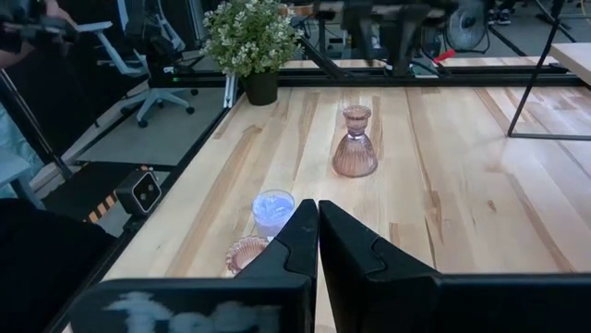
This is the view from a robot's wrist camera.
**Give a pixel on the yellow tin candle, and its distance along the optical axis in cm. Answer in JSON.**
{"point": null, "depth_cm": null}

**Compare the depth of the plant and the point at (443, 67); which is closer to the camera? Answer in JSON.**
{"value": "plant"}

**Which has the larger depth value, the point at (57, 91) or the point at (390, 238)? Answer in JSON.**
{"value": "point at (57, 91)"}

